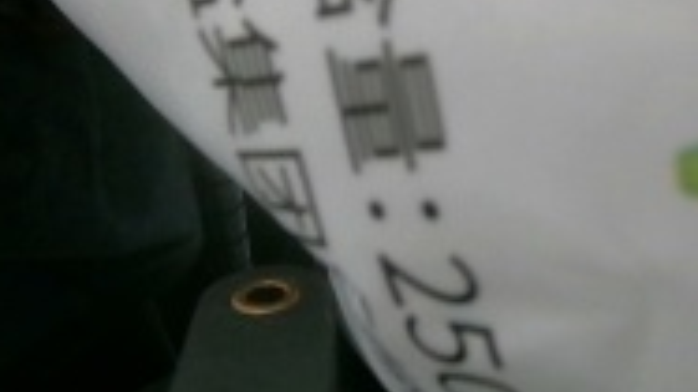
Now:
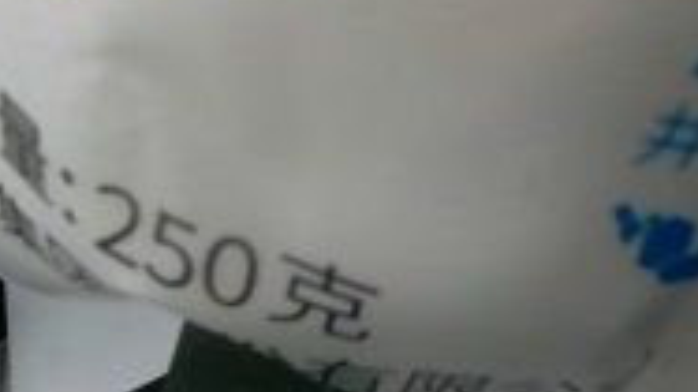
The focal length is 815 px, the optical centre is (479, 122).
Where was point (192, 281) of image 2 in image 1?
moved
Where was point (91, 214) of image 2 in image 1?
moved
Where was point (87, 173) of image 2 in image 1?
moved
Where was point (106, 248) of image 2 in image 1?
on the gripper
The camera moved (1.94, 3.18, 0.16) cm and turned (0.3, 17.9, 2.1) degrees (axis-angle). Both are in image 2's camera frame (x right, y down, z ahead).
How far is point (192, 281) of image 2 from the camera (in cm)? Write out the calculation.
In image 1: it moved, so can't triangulate
Estimated depth ≈ 5.5 cm
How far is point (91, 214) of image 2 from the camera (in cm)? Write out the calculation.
In image 1: it moved, so can't triangulate
Estimated depth ≈ 5.4 cm
